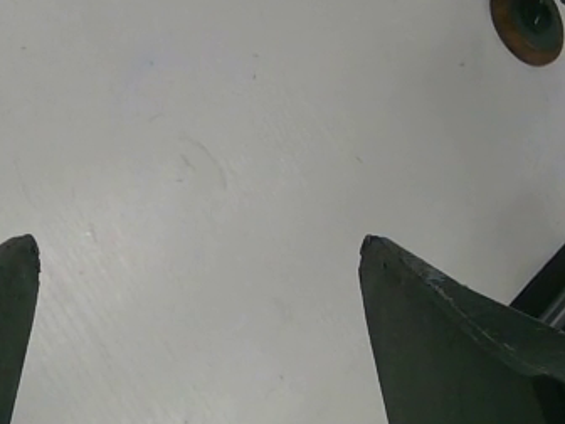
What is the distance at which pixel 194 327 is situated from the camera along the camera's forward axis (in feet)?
1.34

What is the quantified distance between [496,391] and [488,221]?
1.649ft

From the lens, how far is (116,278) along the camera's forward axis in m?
0.39

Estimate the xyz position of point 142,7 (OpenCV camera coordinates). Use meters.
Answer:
(-0.093, -0.136, 0.425)

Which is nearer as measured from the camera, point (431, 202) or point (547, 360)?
point (547, 360)

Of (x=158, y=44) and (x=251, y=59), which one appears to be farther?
(x=251, y=59)

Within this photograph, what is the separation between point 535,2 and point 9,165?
51.1 centimetres

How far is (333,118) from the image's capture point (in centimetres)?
49.7

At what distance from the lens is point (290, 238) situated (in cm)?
45.7

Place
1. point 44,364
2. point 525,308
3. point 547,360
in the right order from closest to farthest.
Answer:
point 547,360 < point 44,364 < point 525,308

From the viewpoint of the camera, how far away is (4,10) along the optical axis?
374 millimetres

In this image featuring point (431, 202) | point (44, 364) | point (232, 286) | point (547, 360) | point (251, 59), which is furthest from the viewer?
point (431, 202)

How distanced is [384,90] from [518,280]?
0.20 metres

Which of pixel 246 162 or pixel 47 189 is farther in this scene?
pixel 246 162

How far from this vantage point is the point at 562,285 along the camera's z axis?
23.78 inches

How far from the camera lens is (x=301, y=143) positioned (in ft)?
1.57

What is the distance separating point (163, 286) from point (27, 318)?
26.4 cm

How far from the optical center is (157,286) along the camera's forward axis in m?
0.40

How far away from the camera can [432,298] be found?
0.356 feet

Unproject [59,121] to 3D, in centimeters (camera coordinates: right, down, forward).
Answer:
(-13.4, -5.4, 38.1)

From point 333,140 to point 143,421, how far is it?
238 mm

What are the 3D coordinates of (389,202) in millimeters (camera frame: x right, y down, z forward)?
(79, -8, 512)

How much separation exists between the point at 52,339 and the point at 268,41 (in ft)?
0.84
